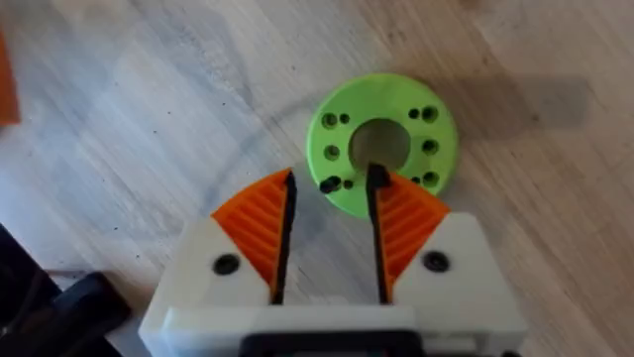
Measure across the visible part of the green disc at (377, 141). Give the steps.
True size ≈ 9.1 cm
Endpoints: (309, 164), (452, 117)
Size in pixels = √((452 - 309)² + (164 - 117)²) = 151 px
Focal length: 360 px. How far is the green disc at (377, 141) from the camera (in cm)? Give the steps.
Depth = focal length · true size / size in pixels = 360 · 9.1 / 151 = 21.7 cm
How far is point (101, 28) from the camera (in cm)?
24.9
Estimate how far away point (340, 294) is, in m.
0.26
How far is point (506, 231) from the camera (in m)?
0.25
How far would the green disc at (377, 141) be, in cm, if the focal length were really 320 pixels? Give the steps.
Depth = focal length · true size / size in pixels = 320 · 9.1 / 151 = 19.3 cm
